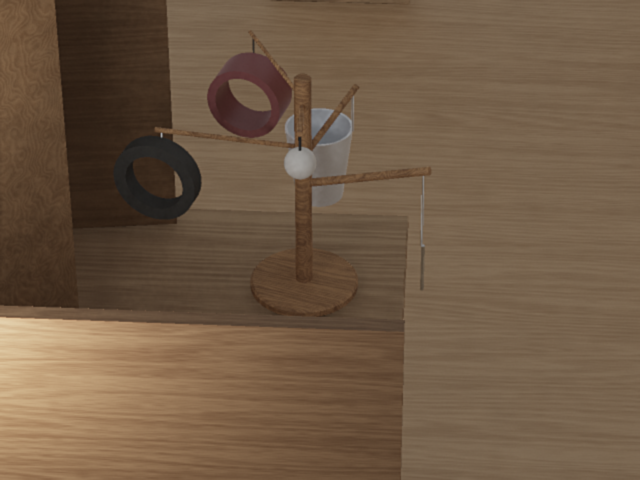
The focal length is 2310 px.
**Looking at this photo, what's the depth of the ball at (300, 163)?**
9.2 feet.

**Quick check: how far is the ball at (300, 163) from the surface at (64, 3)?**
1.3 feet.

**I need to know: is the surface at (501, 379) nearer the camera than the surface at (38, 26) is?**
No.

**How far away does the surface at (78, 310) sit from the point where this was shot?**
7.8 feet.

